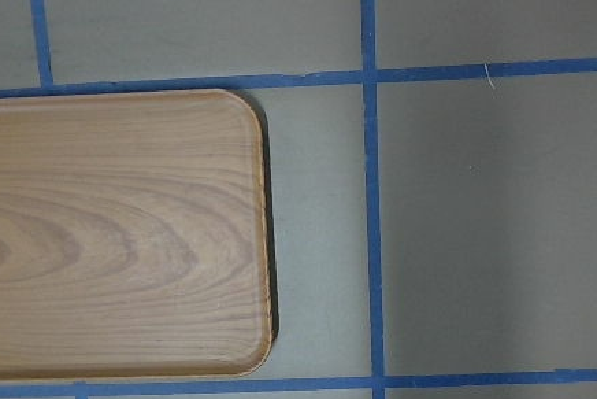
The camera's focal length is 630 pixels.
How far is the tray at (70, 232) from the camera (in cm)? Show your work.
Real size ≈ 22.6 cm
Edges: (70, 97), (82, 379)
Size in pixels = √((82 − 70)² + (379 − 97)²) = 282 px
Distance = focal length × real size ÷ size in pixels = 630 × 22.6 ÷ 282 = 50.5 cm
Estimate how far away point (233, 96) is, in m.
0.471
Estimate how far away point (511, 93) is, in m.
0.470
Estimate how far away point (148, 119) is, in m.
0.482
